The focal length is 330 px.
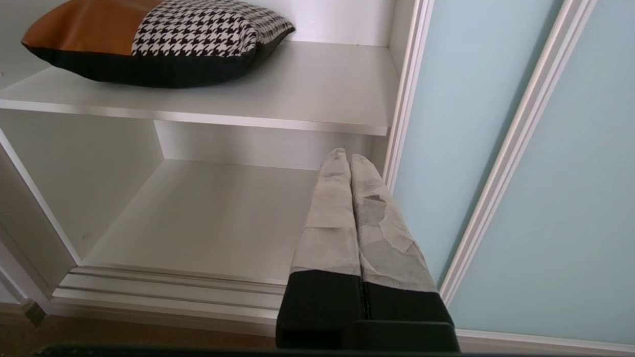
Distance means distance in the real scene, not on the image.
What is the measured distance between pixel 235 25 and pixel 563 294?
2.525 ft

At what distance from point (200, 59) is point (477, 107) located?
44.2 cm

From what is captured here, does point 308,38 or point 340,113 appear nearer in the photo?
point 340,113

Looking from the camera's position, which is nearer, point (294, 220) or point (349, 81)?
point (349, 81)

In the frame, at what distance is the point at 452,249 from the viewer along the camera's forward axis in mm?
617

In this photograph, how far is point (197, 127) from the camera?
113.0 centimetres

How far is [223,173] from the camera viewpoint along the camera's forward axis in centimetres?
117.4

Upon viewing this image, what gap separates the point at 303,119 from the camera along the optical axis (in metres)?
0.552

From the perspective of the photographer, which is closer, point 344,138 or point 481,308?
point 481,308

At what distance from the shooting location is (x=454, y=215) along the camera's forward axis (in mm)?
567

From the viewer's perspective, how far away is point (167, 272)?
0.862 metres

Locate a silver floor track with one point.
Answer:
[176, 288]

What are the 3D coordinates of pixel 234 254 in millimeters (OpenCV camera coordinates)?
(-230, 211, 914)

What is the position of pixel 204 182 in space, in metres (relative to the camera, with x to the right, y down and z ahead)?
(-0.388, 0.013, 1.130)

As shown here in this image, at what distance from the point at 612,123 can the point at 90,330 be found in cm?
110.1

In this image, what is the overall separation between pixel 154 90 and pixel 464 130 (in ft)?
1.814

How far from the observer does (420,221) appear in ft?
1.922

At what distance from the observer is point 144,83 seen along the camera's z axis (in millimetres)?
608
